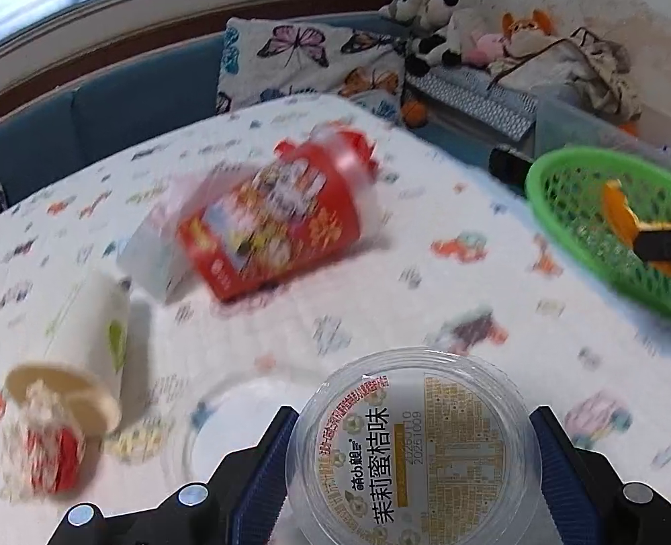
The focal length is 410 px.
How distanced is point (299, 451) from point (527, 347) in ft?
0.550

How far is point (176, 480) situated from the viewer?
180 millimetres

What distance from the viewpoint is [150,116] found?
1116 mm

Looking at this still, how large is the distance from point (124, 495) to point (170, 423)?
50mm

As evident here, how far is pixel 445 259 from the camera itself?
0.286 m

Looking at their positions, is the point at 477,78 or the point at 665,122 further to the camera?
the point at 477,78

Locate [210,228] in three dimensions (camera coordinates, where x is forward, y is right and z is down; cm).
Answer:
(24.0, -7.5, -2.7)

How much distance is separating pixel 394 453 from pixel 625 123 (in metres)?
1.096

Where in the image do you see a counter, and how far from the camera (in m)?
(345,321), 0.251 m

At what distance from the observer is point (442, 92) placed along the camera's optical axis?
1.202 metres

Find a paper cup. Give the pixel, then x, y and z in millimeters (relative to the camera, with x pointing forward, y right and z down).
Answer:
[91,335], at (194, -134, 30)

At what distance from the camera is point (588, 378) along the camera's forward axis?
19.8 cm

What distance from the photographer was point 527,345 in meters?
0.222

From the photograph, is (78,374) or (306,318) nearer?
(78,374)

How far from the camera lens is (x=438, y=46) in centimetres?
118.6

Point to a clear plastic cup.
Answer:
[413, 468]

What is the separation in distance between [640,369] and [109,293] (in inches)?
12.91

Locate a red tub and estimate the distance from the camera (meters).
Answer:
(278, 226), 0.244 meters

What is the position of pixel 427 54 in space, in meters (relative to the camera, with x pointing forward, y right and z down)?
(1.220, 0.273, -0.732)

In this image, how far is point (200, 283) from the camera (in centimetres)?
29.1

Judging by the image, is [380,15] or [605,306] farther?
[380,15]
